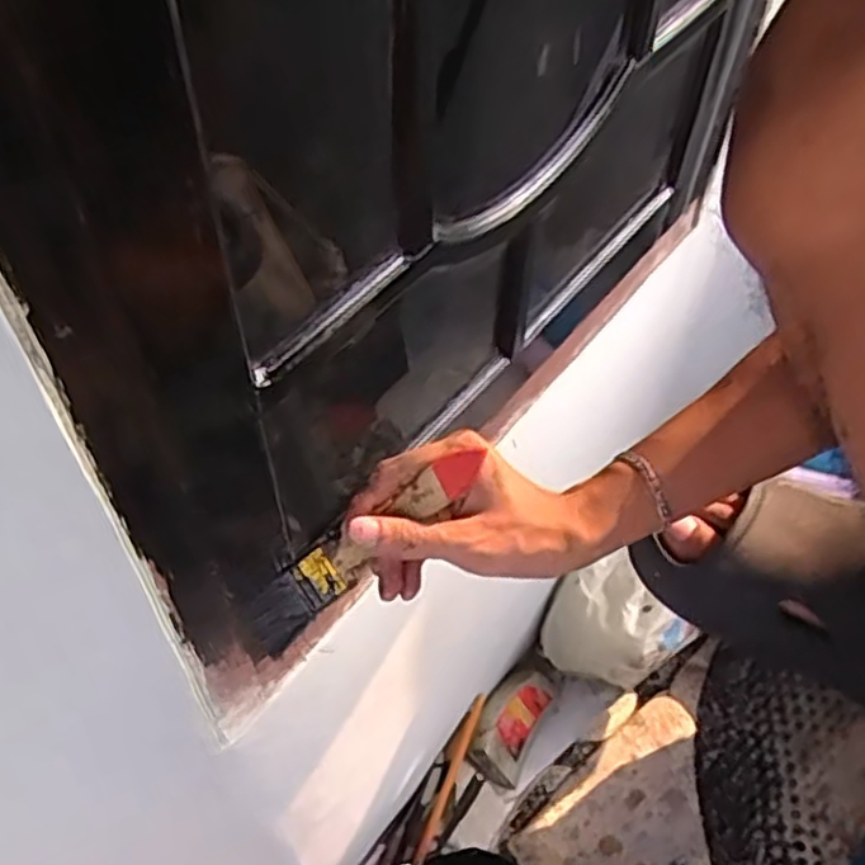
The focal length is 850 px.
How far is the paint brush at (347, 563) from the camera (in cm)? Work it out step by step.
Edge pixels: (256, 635), (471, 449)
Physical size across the line of sight ≈ 15.2 cm
Size in pixels = √((471 − 256)² + (635 − 449)²) = 284 px
Depth = focal length × physical size / size in pixels = 850 × 15.2 / 284 = 45.5 cm
